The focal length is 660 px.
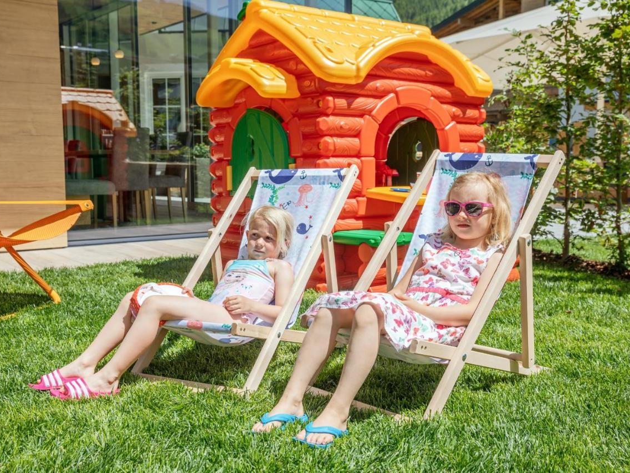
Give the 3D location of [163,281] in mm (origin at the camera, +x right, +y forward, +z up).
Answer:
(-1366, 5947, -405)

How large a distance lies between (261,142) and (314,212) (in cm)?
216

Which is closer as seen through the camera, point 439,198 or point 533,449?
point 533,449

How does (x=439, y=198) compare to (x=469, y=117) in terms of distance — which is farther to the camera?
(x=469, y=117)

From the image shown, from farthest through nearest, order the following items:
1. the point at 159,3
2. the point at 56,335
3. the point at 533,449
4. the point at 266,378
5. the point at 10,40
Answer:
the point at 159,3
the point at 10,40
the point at 56,335
the point at 266,378
the point at 533,449

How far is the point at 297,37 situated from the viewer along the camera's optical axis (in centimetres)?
517

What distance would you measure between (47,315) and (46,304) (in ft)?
1.21

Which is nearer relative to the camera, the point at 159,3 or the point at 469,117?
the point at 469,117

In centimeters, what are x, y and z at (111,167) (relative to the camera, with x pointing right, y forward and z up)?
(-278, 898, 94)

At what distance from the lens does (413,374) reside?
3.47 meters

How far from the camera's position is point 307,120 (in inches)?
209

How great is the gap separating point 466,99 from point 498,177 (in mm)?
2854

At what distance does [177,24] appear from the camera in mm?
9455

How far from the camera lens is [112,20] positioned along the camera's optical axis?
8776 mm

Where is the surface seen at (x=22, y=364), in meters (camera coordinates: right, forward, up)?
(-1.55, 3.47, -0.67)

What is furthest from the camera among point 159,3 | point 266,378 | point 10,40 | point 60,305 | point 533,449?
point 159,3

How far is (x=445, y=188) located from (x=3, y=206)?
19.3ft

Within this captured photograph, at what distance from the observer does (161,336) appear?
3.39 metres

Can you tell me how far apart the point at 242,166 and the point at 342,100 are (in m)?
1.22

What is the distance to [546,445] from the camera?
2551 mm

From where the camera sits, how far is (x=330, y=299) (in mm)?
2787

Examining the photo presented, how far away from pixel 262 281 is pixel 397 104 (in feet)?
8.65

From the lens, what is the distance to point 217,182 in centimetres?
635
